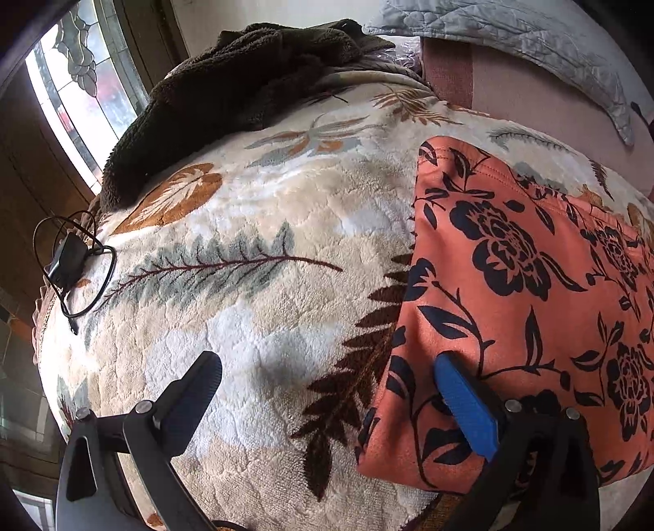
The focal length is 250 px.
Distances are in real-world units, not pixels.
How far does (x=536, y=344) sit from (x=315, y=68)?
1.676 ft

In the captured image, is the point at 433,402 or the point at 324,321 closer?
the point at 433,402

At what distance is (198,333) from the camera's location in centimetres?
14.3

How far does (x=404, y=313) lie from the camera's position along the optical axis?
11.2 centimetres

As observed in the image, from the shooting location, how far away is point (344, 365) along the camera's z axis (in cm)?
12.2

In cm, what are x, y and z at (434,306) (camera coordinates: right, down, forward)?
(5.1, 1.2, 11.0)

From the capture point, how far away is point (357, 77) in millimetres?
344

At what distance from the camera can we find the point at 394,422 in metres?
0.083

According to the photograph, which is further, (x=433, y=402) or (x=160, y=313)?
(x=160, y=313)

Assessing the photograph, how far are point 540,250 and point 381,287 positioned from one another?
0.118m

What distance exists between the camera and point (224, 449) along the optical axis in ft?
0.334

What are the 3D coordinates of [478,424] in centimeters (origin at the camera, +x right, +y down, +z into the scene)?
(5.3, 5.0, 6.5)

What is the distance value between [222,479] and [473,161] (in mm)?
268

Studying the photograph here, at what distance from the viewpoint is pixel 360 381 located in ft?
0.385

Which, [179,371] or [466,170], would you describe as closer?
[179,371]

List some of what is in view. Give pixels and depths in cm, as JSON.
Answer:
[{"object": "orange floral garment", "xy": [511, 306], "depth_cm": 10.3}, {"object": "leaf-patterned blanket", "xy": [265, 228], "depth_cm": 18.3}, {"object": "dark fleece", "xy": [229, 81], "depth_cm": 26.4}]

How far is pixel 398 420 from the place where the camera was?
0.274ft

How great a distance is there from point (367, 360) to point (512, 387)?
75 millimetres
